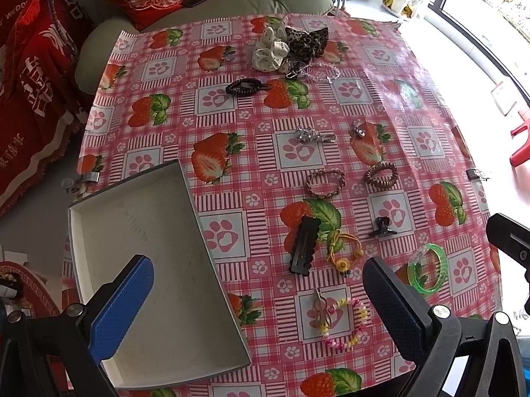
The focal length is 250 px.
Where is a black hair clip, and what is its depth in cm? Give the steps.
Pixel: (306, 234)
Opposite edges: (298, 273), (311, 217)
Size in the image = sqrt((311 - 298)**2 + (273 - 217)**2) = 57 px
True size ~ 7.6 cm
Distance = focal length * true size / size in the image = 250 * 7.6 / 57 = 33.3 cm
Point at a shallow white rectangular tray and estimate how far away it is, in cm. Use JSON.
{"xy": [185, 334], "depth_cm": 27.4}
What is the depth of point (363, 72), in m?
0.45
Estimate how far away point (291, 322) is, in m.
0.28
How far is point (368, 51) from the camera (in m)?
0.48
